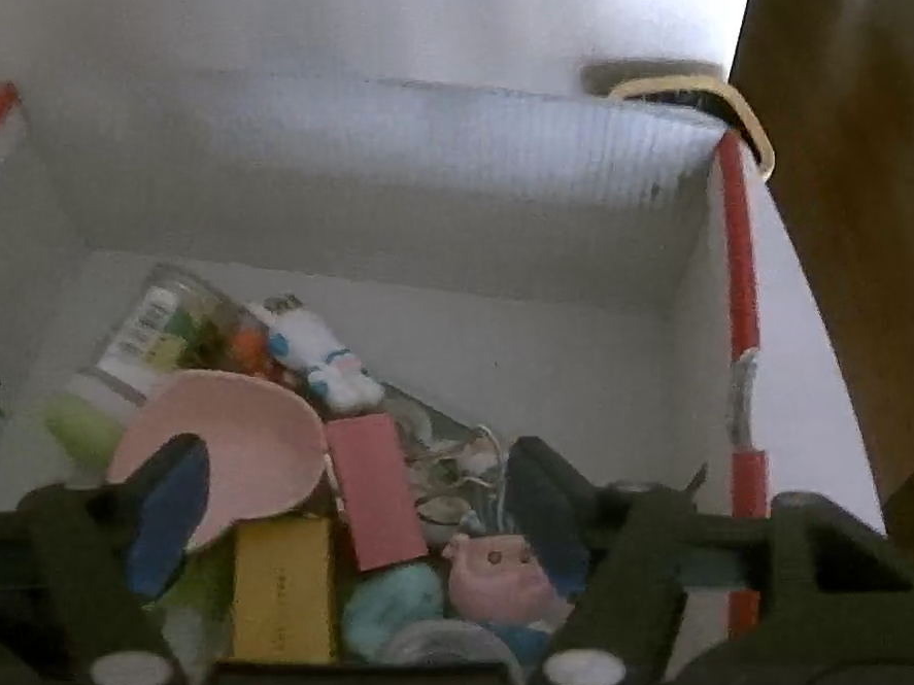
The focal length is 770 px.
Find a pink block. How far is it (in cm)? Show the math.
Location: (368, 459)
Opposite edges: (358, 417), (394, 563)
Size in the image = √((394 - 358)² + (563 - 417)²) = 150 px
Physical size ≈ 4.7 cm
Depth = focal length × physical size / size in the image = 770 × 4.7 / 150 = 24.1 cm
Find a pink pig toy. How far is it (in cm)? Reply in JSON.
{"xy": [500, 585], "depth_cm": 20.4}
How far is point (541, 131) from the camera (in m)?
0.240
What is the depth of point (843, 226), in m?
1.225
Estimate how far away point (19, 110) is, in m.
0.275
